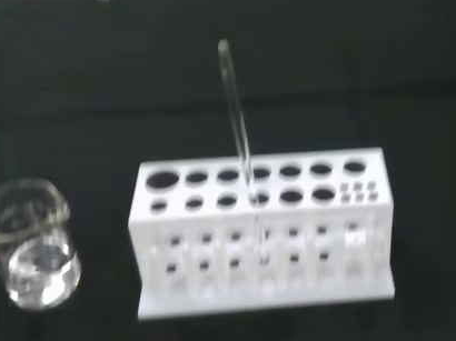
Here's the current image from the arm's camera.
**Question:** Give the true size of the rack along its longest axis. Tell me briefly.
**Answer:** Looks like 0.228 meters.

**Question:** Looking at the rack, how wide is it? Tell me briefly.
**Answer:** 0.138 meters wide.

